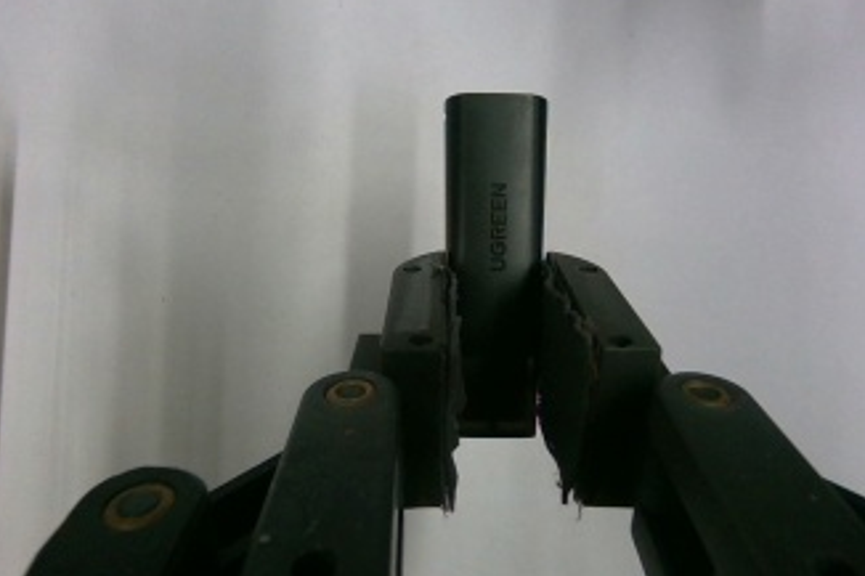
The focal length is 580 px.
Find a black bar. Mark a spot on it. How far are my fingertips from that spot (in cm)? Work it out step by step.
Where the fingertips would meet: at (492, 317), depth ≈ 11.2 cm
Black bar: at (492, 120), depth ≈ 8.6 cm
Forward = object depth − fingertip depth = 8.6 − 11.2 = -2.6 cm
Right of the fingertips ≈ -0.3 cm
Down from the fingertips ≈ -3.1 cm
Total distance = √(forward² + right² + down²) = √((-2.6)² + (-0.3)² + (-3.1)²) = 4.1 cm
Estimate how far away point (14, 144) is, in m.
0.169
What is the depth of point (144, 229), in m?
0.169
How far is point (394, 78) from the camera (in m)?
0.175
